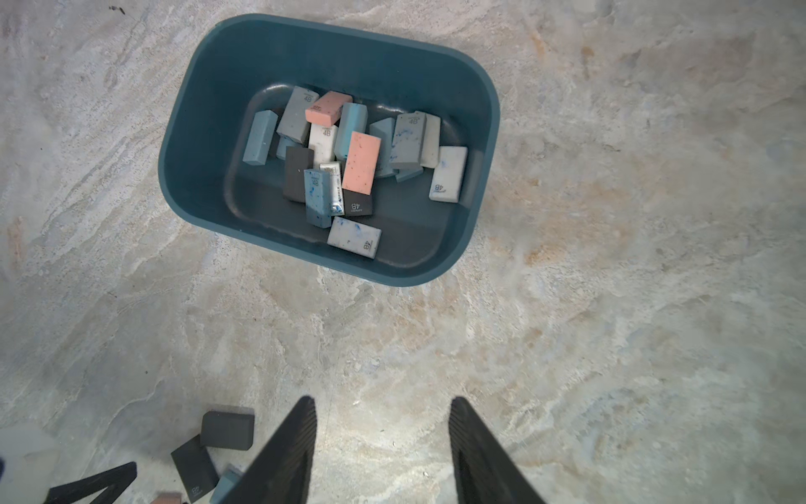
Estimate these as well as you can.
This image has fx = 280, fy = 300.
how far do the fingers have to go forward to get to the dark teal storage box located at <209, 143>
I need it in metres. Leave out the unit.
0.203
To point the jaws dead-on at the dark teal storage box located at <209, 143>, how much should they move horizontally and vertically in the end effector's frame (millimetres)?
159 to the left and 55 up
